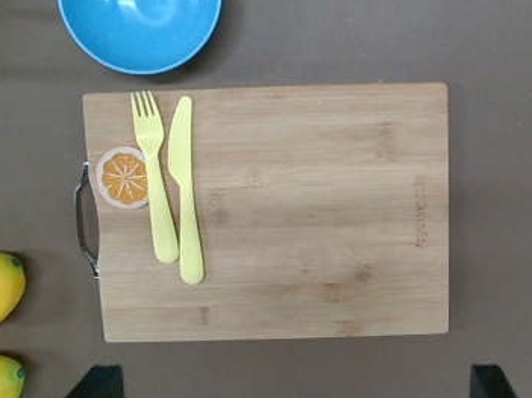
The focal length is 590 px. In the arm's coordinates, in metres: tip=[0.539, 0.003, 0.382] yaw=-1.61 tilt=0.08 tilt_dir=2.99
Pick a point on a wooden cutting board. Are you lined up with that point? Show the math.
Wooden cutting board: at (322, 180)
Where the gripper would land: (328, 156)
Gap right in the picture ≈ -0.006 m
Gap up in the picture ≈ -0.023 m
Picture right, in the arm's axes = (cos(yaw), sin(yaw)) = (cos(-1.61), sin(-1.61)) = (-0.039, -0.999)
Picture up, in the arm's axes = (-sin(yaw), cos(yaw)) = (0.999, -0.039)
Move = gap right × picture right + gap up × picture up = -0.006 × (-0.039, -0.999) + (-0.023) × (0.999, -0.039) = (-0.023, 0.007) m
Goal = tip + move = (0.539, 0.003) + (-0.023, 0.007) = (0.516, 0.010) m
Distance to move = √((-0.023)² + 0.007²) = 0.024 m
Lined up (within 0.02 m)? 0.024 ≥ 0.02, so no
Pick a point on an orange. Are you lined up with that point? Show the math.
Orange: at (120, 171)
Where the gripper would land: (328, 156)
Gap right in the picture ≈ -0.190 m
Gap up in the picture ≈ -0.010 m
Picture right, in the arm's axes = (cos(yaw), sin(yaw)) = (cos(-1.61), sin(-1.61)) = (-0.039, -0.999)
Picture up, in the arm's axes = (-sin(yaw), cos(yaw)) = (0.999, -0.039)
Move = gap right × picture right + gap up × picture up = -0.190 × (-0.039, -0.999) + (-0.010) × (0.999, -0.039) = (-0.003, 0.190) m
Goal = tip + move = (0.539, 0.003) + (-0.003, 0.190) = (0.536, 0.193) m
Distance to move = √((-0.003)² + 0.190²) = 0.190 m
Lined up (within 0.02 m)? 0.190 ≥ 0.02, so no
